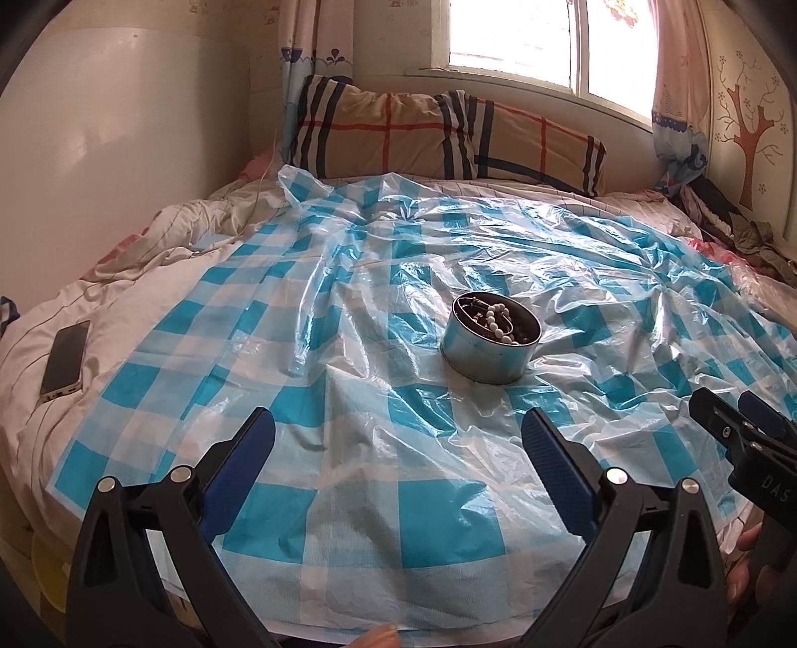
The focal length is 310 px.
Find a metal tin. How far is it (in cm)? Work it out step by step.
Position in the image: (485, 361)
Edge pixels: (446, 325), (533, 352)
Apparent span = √((533 − 446)² + (352 − 325)²) = 91 px
Actual span ≈ 9.0 cm
Distance = focal length × actual span ÷ apparent span = 310 × 9.0 ÷ 91 = 30.7 cm
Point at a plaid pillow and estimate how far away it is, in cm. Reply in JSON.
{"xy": [352, 131], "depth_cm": 86.6}
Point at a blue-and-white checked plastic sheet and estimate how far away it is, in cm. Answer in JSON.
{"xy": [399, 502], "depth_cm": 15.9}
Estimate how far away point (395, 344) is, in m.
0.31
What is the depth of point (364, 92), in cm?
86.4
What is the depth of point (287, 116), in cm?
83.8
